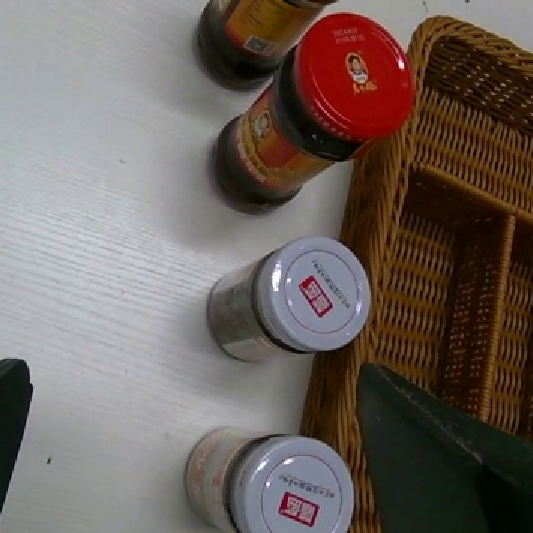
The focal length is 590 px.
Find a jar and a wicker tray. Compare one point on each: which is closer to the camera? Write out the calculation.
Jar: pixel (340, 93), depth ≈ 28.0 cm
Wicker tray: pixel (520, 227), depth ≈ 42.1 cm
Compare the depths: 28.0 < 42.1
Closer: jar
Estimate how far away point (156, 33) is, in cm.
40.0
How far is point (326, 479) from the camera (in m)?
0.293
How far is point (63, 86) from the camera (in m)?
0.372
